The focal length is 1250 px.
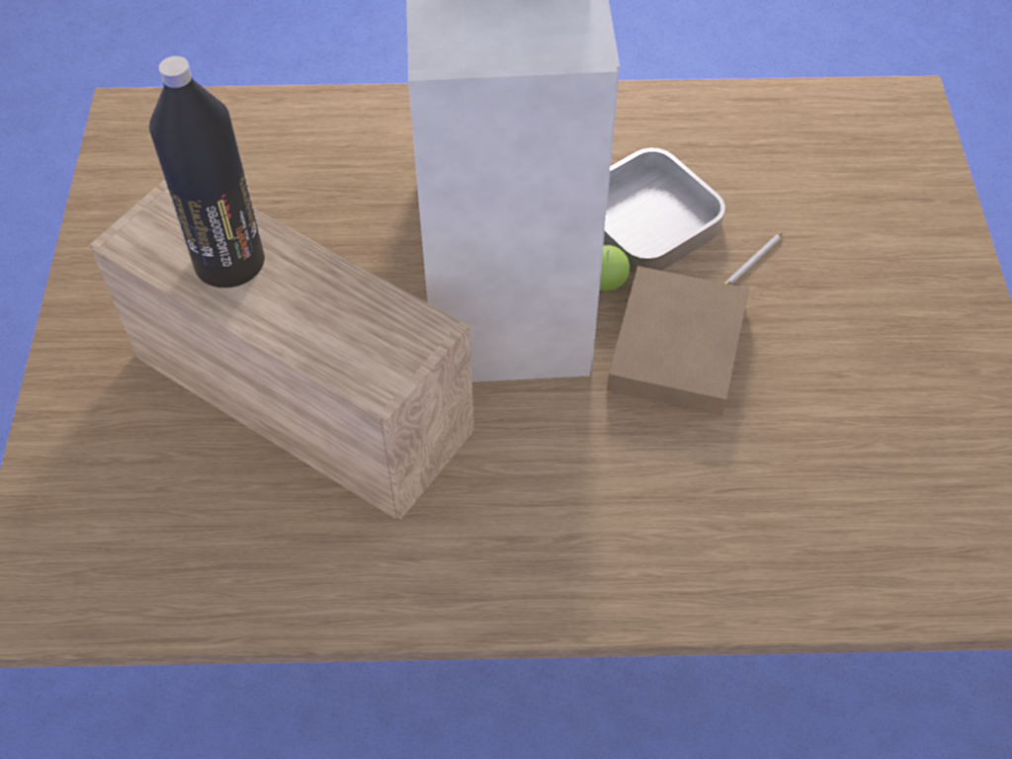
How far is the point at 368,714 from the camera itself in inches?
83.31

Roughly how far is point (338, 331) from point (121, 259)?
0.30 meters

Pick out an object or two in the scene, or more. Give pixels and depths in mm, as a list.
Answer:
- box [678, 341]: 1714 mm
- pencil [753, 259]: 1840 mm

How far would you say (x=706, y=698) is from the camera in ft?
6.99

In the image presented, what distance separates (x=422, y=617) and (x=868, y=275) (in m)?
0.83

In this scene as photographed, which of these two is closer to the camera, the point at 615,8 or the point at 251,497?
the point at 251,497

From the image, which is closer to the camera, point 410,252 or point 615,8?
point 410,252

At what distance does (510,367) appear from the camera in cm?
170.3

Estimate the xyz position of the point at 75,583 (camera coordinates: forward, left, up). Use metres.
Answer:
(1.554, 0.536, -0.254)

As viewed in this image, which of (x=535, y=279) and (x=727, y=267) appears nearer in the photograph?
(x=535, y=279)

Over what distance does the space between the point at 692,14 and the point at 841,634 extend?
6.736ft

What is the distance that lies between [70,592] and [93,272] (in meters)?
0.52

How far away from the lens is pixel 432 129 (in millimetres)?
1335

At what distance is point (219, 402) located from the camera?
168.3 cm

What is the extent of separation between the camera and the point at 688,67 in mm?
3038

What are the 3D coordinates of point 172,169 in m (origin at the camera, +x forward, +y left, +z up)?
(1.364, 0.365, 0.230)

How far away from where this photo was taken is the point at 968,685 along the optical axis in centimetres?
214.2

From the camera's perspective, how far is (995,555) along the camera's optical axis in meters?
1.57
